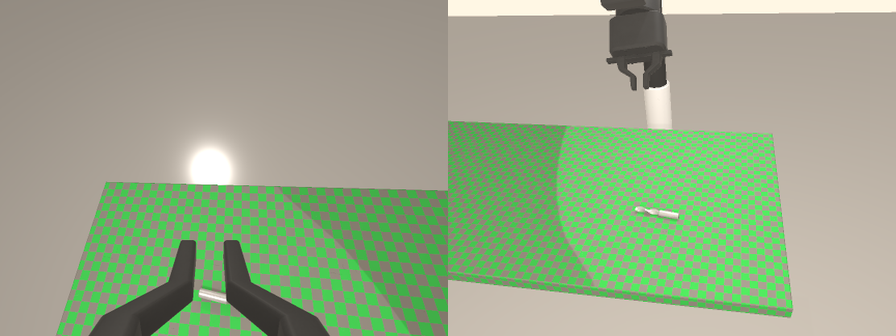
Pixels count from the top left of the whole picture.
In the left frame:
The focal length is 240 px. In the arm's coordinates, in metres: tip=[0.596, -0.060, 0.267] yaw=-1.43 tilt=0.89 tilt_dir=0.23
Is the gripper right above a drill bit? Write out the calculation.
Drill bit: at (213, 296)
Where the gripper would land if lowered straight down: (231, 285)
Gap right in the picture ≈ -0.027 m
Gap up in the picture ≈ -0.013 m
Picture right, in the arm's axes = (cos(yaw), sin(yaw)) = (cos(-1.43), sin(-1.43)) = (0.140, -0.990)
Picture up, in the arm's axes = (-sin(yaw), cos(yaw)) = (0.990, 0.140)
Move = gap right · picture right + gap up · picture up = -0.027 · (0.140, -0.990) + (-0.013) · (0.990, 0.140) = (-0.017, 0.025) m
Goal = tip + move = (0.596, -0.060) + (-0.017, 0.025) = (0.579, -0.035) m
Length of the move = √((-0.017)² + 0.025²) = 0.030 m
Lined up (within 0.02 m)? 0.030 ≥ 0.02, so no
